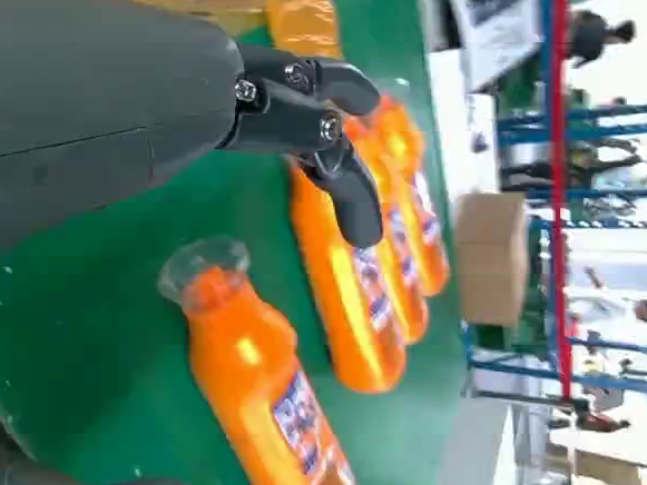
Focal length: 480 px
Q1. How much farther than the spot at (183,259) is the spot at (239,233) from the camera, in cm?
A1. 7.8cm

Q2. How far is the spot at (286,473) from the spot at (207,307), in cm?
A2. 13.4cm

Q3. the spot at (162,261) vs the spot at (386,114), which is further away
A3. the spot at (386,114)

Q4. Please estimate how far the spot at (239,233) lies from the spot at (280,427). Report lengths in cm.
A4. 14.9cm

